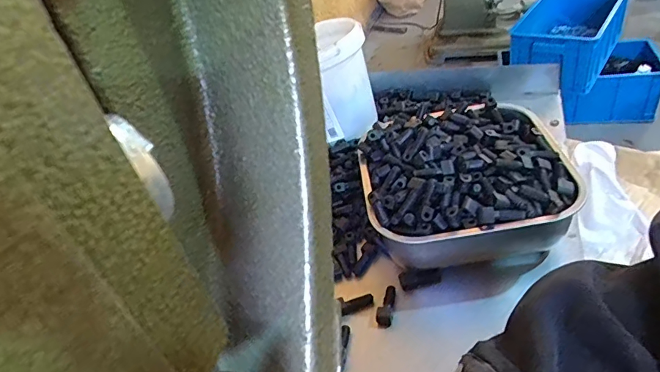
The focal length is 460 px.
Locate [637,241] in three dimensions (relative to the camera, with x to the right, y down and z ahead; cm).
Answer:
(86.0, 15.5, 129.5)

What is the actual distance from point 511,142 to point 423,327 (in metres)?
0.185

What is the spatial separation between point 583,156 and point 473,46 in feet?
4.219

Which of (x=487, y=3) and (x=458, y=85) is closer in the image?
(x=458, y=85)

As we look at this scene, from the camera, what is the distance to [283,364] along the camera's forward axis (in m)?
0.123

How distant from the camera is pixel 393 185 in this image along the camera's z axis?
400 millimetres

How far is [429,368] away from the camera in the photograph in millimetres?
347

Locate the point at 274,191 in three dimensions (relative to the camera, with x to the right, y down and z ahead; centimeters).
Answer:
(-1.4, 0.1, 12.0)

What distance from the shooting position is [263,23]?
105 millimetres

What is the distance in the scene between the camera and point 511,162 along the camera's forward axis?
15.65 inches

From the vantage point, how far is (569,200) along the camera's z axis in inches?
14.53

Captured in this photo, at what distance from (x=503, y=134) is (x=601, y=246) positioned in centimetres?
108.1

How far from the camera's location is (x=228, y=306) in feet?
0.418

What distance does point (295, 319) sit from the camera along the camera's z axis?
0.121m

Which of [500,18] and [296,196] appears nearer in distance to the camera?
[296,196]

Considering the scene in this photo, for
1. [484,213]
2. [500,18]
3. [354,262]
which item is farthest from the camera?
[500,18]

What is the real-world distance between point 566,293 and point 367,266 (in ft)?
0.594

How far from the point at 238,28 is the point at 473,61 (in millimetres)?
2703

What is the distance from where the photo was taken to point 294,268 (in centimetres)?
12.1

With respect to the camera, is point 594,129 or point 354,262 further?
point 594,129

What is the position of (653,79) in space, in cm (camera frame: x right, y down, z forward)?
(120.3, -39.6, 172.2)

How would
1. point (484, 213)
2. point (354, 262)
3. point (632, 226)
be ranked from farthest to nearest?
point (632, 226) → point (354, 262) → point (484, 213)

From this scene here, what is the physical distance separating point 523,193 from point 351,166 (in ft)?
0.642
